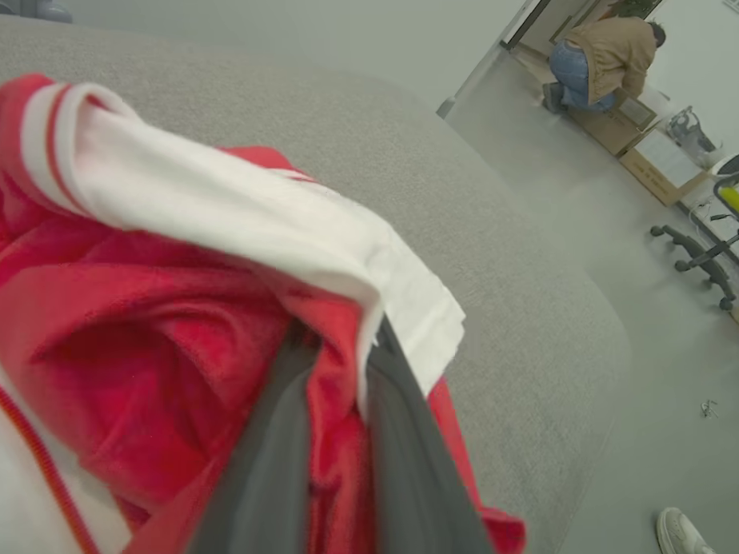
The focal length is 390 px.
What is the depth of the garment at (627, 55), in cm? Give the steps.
Actual size ~ 40.9 cm
Opposite edges: (589, 66), (656, 48)
Size in the image = sqrt((656 - 589)**2 + (66 - 48)**2) = 69 px
Depth = focal length * actual size / size in the image = 390 * 40.9 / 69 = 231.2 cm
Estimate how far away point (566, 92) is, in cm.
264.5
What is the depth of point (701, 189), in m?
2.617
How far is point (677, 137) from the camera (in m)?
2.723
